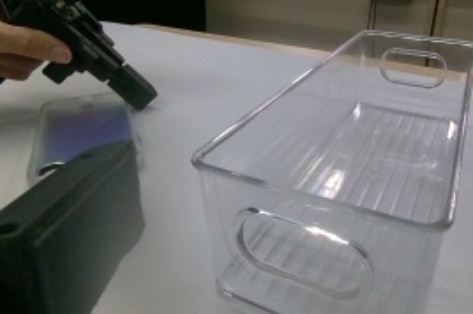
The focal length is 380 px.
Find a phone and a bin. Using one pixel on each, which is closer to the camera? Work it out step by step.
Phone: pixel (83, 131), depth ~ 32.3 cm
Bin: pixel (341, 180), depth ~ 27.1 cm
Depths: 27.1 < 32.3
Answer: bin
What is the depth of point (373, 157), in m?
0.297
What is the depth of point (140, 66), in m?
0.479
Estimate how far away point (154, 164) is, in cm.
28.8
